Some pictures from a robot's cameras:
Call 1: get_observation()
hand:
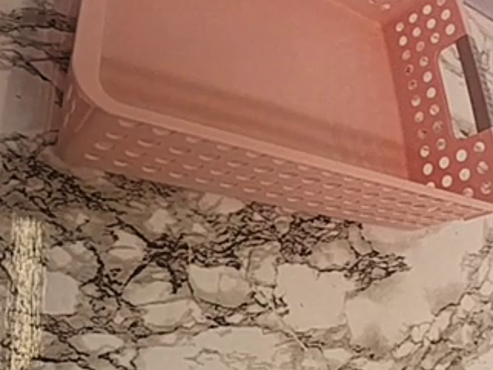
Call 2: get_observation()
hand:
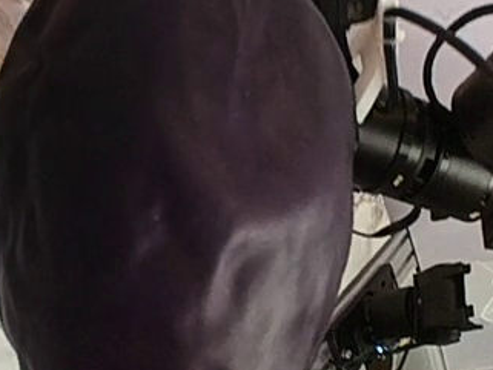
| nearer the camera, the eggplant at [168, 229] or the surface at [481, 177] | the eggplant at [168, 229] |
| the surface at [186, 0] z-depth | 78 mm |
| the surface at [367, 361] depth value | 602 mm |
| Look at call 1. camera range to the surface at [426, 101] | 395 mm |
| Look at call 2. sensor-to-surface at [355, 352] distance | 578 mm |
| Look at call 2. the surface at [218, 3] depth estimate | 79 mm |
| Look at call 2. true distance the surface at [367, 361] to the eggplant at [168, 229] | 594 mm |
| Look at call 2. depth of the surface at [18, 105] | 77 mm |
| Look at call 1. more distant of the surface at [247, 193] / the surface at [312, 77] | the surface at [312, 77] |
